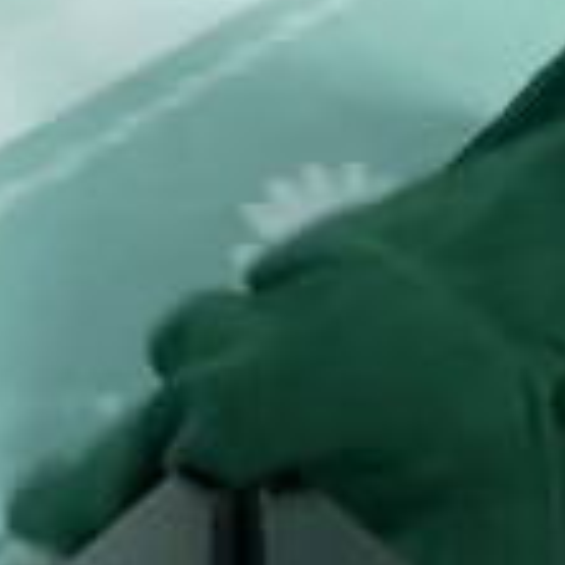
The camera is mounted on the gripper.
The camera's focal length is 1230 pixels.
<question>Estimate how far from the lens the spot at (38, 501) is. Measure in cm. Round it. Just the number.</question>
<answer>46</answer>
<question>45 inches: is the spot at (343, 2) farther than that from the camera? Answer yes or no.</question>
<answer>No</answer>
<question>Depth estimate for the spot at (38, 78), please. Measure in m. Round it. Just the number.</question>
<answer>0.52</answer>
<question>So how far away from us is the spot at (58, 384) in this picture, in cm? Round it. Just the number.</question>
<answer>48</answer>
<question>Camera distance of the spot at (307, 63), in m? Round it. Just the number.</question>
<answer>0.59</answer>
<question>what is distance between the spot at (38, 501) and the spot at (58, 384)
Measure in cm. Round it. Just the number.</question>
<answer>5</answer>
